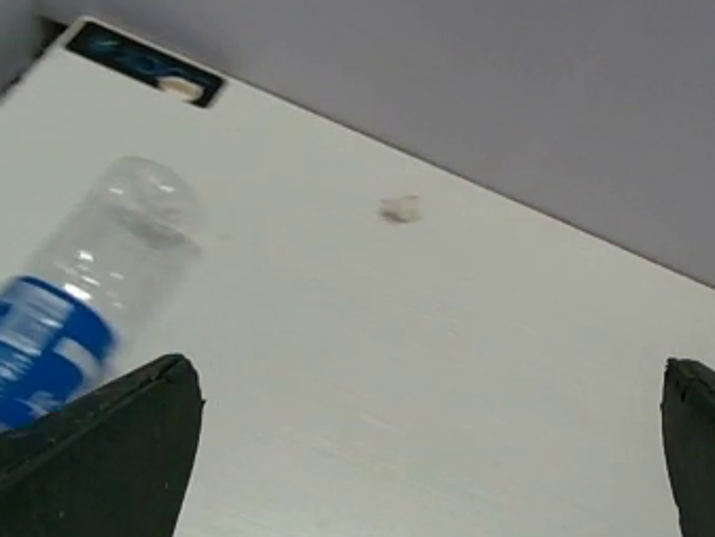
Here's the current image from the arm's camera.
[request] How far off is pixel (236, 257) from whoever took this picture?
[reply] 0.544 meters
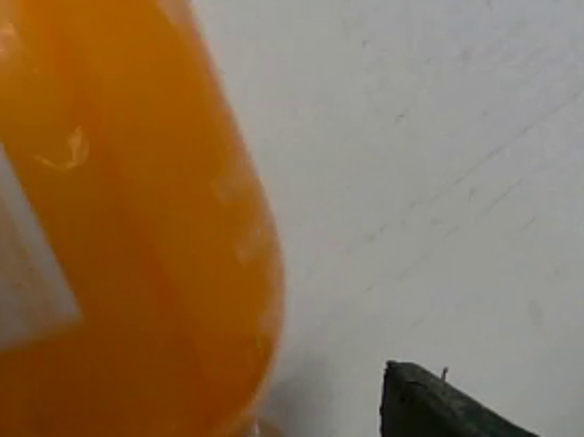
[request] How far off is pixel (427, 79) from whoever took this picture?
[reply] 0.195 meters
